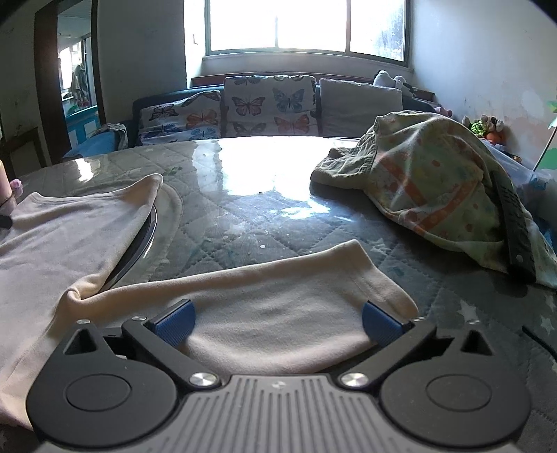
Work out whether the point at (405, 196) or the point at (288, 291) is the more distant one. The point at (405, 196).
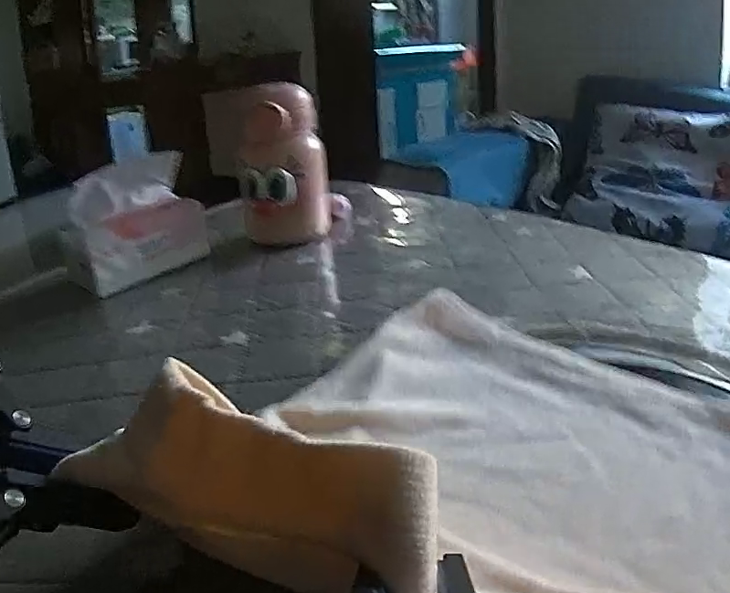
Work out whether the point at (566, 413) or the point at (78, 79) is the more distant one. The point at (78, 79).
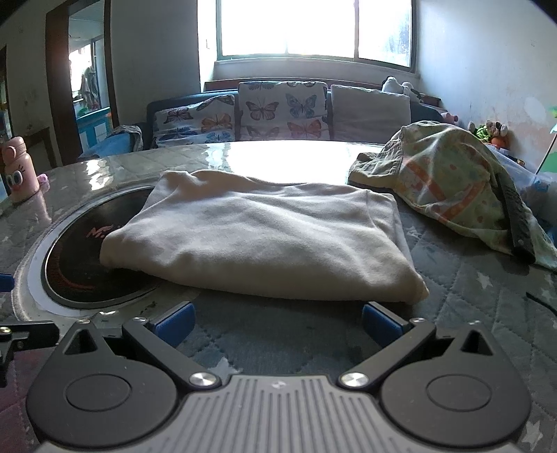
Work out whether the point at (335, 101) or the point at (365, 196) is the more distant one. The point at (335, 101).
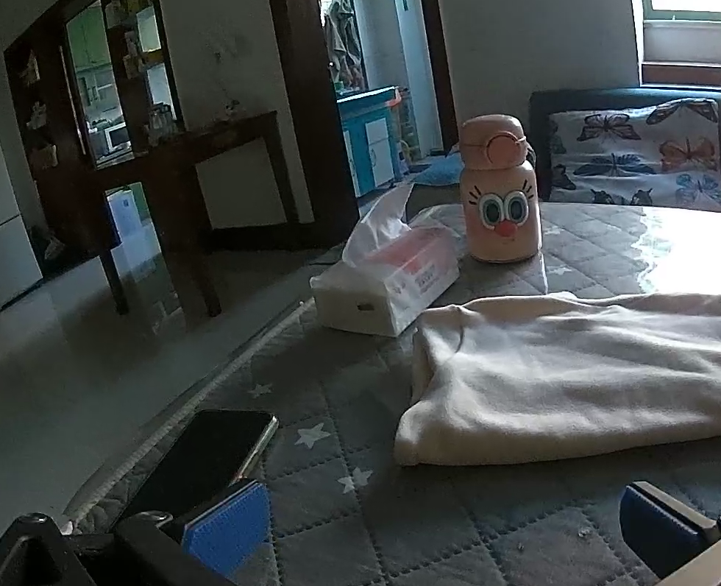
Work out whether the point at (20, 313) or the point at (337, 387) is the more distant one. The point at (20, 313).
